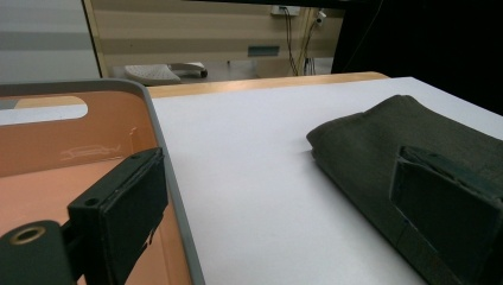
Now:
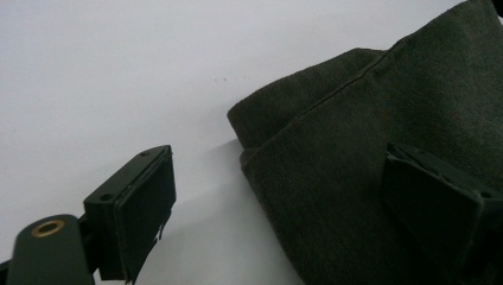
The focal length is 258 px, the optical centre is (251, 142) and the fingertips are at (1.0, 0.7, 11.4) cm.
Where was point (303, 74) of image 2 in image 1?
[337, 119]
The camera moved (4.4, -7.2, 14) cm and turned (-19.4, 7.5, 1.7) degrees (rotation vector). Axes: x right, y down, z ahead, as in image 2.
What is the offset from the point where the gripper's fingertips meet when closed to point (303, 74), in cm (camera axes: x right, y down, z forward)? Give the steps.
Same point in image 1: (337, 119)
Lens distortion: too large to triangulate
Depth by eye ≈ 12.2 cm
Right of the camera = (x - centre x) × depth / focal length = (303 - 251) × 12.2 / 258 = 2.5 cm
Down from the camera = (y - centre y) × depth / focal length = (74 - 142) × 12.2 / 258 = -3.2 cm
From the fingertips = (right, down, depth) - fingertips = (2.5, -3.2, 12.2) - (1.0, 0.7, 11.4) = (1.5, -3.9, 0.8) cm
Between the fingers? no
